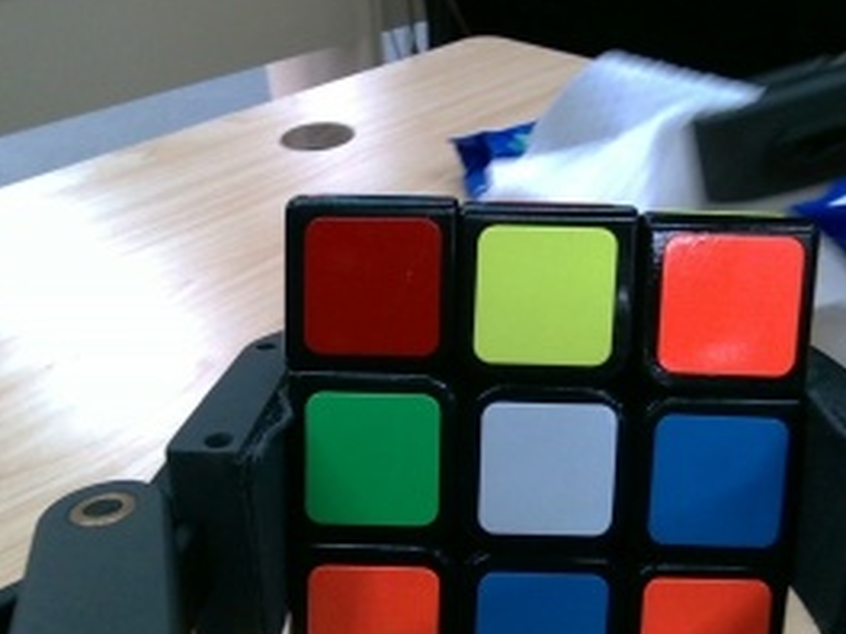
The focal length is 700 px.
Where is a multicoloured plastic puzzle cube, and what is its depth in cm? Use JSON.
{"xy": [549, 350], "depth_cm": 8.0}
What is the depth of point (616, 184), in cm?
18.3
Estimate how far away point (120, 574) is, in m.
0.060
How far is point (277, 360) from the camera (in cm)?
9.4
